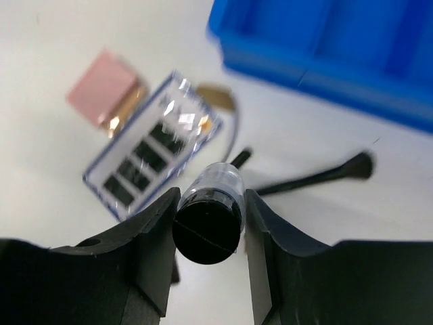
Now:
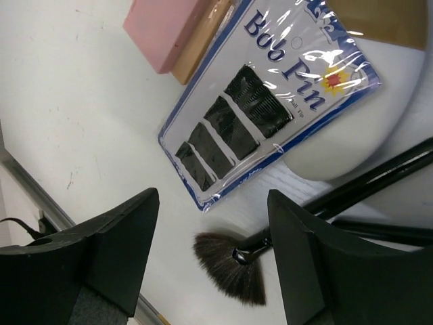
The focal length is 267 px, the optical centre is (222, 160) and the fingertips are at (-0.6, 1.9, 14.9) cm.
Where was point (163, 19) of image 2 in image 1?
[103, 96]
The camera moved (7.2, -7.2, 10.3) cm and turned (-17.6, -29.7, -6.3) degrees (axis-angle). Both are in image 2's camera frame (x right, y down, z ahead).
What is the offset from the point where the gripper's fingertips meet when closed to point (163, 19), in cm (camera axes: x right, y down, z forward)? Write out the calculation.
In image 1: (103, 96)
Lens distortion: small
Corrected for the turn = (103, 96) rotated by (17.6, 29.7, 6.3) degrees = (257, 2)
Disparity in x = 257 − 163 = 94 px
Pixels from centre = 257 − 222 = 35 px
Depth = (focal length × move right − pixels from centre × move ahead) ÷ disparity = (267 × 7.2 − 35 × 10.3) ÷ 94 = (1922.4 − 360.5) ÷ 94 = 1561.9 ÷ 94 = 16.6 cm
Right of the camera = (x − centre x) × depth ÷ focal length = (163 − 222) × 16.6 ÷ 267 = -3.7 cm
Down from the camera = (y − centre y) × depth ÷ focal length = (19 − 160) × 16.6 ÷ 267 = -8.8 cm
From the fingertips = (right, down, depth) − fingertips = (-3.7, -8.8, 16.6) − (-0.6, 1.9, 14.9) = (-3.1, -10.7, 1.7) cm
Between the fingers? no
